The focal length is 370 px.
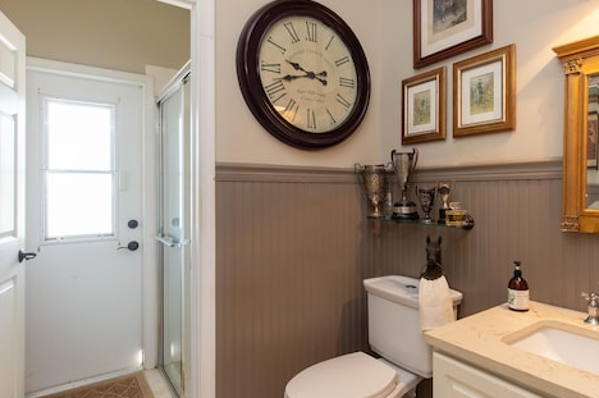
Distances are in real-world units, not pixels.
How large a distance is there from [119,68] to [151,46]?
0.89ft

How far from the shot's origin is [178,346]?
7.52 feet

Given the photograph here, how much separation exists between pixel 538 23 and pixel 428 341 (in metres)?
1.27

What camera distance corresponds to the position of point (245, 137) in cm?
172

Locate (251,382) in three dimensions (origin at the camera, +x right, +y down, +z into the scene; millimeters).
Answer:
(-212, 850, 1731)

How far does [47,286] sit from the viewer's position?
248 centimetres

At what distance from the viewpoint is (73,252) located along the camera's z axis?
255 cm

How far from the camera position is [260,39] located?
1.72 m

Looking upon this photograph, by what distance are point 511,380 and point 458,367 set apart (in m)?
0.16

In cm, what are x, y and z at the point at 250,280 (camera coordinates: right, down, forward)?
(-22, 38, 173)

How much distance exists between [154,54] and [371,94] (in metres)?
1.63

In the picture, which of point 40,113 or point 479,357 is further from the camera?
point 40,113

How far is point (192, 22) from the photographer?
1638mm

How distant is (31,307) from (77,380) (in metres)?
0.56

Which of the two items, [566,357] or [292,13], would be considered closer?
[566,357]

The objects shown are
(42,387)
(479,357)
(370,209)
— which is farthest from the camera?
(42,387)

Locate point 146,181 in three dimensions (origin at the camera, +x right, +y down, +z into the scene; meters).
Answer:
(-1.04, -0.12, 2.70)

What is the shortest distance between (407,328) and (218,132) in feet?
3.98

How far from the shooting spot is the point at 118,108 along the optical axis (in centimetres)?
266

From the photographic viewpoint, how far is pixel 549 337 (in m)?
1.15

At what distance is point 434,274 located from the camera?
1481 mm

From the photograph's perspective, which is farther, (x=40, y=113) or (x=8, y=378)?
(x=40, y=113)

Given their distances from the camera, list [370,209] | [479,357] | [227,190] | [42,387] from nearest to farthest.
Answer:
[479,357], [227,190], [370,209], [42,387]
